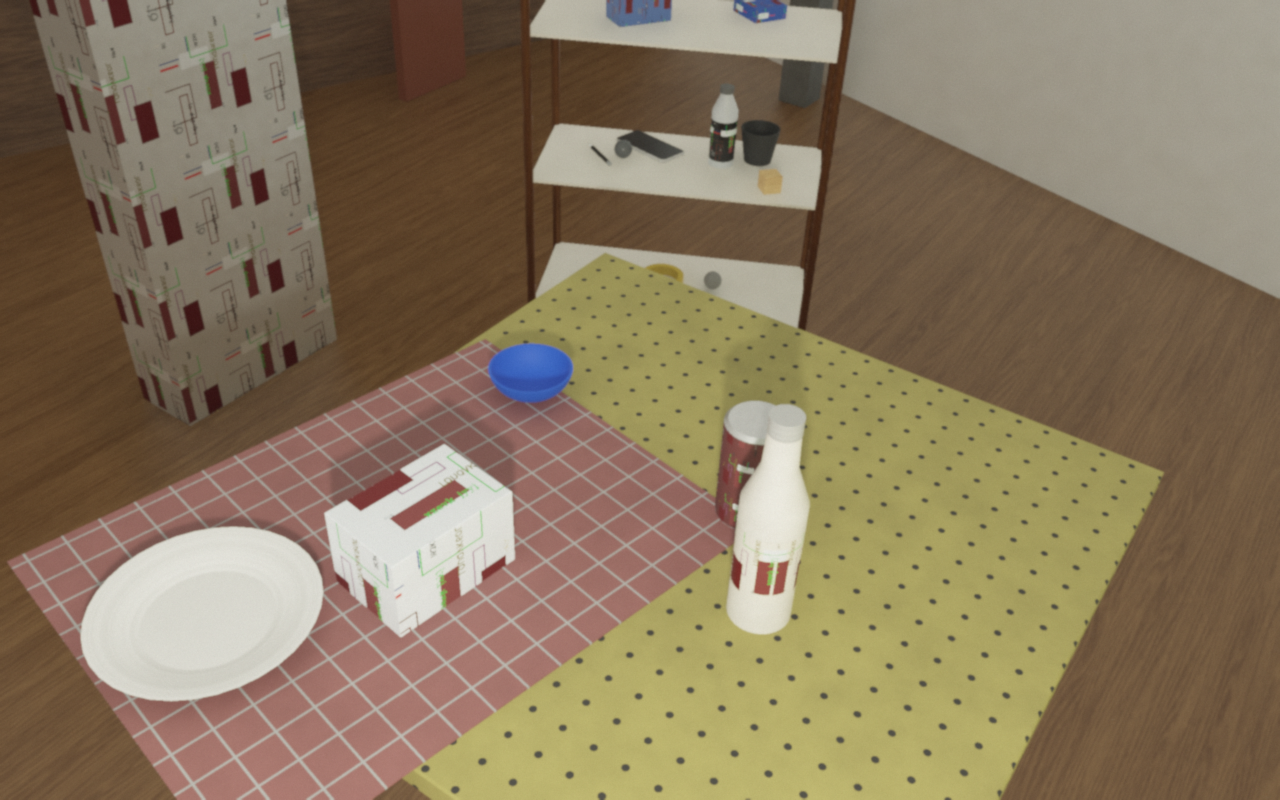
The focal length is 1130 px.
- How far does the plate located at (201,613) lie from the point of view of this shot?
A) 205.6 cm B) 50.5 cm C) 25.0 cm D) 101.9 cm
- D
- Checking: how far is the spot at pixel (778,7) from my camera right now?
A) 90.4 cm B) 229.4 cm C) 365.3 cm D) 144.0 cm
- B
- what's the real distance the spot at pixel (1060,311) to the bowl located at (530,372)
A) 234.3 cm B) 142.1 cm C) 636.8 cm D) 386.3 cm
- A
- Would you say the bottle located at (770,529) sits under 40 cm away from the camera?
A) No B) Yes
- A
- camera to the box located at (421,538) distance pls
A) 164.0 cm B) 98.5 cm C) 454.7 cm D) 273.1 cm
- B
